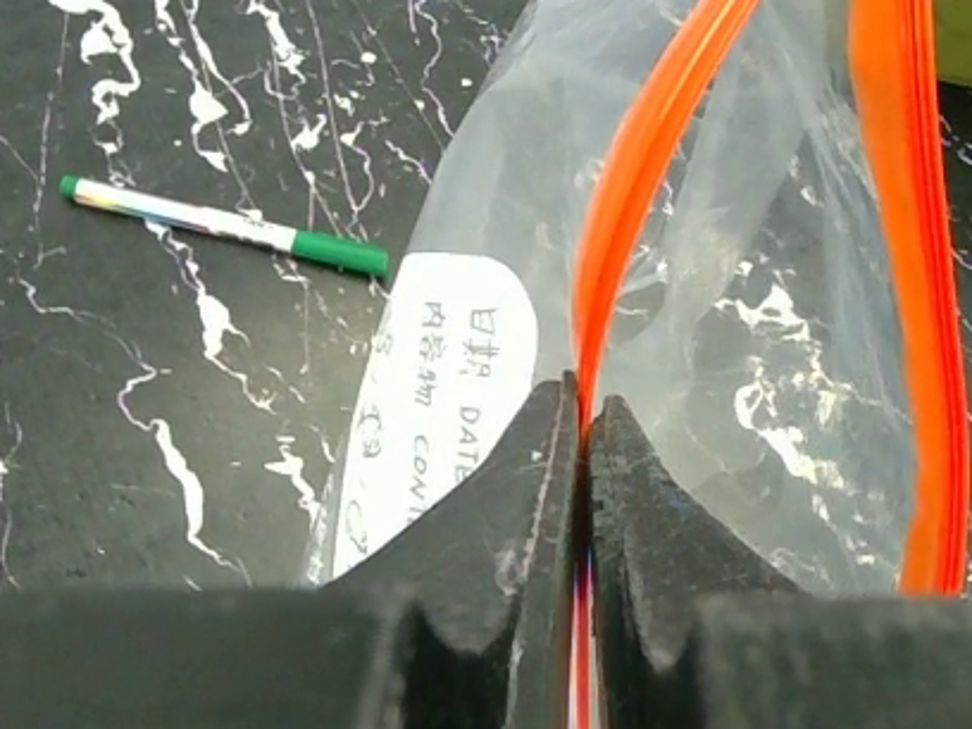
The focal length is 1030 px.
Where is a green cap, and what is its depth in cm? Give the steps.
Pixel: (339, 253)
Endpoints: (293, 240), (390, 265)
Size in the image = √((390 - 293)² + (265 - 240)²) = 100 px
True size ≈ 4.2 cm
Depth = focal length · true size / size in the image = 1030 · 4.2 / 100 = 43.3 cm
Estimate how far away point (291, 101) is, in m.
0.473
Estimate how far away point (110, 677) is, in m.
0.032
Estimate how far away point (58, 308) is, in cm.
40.6
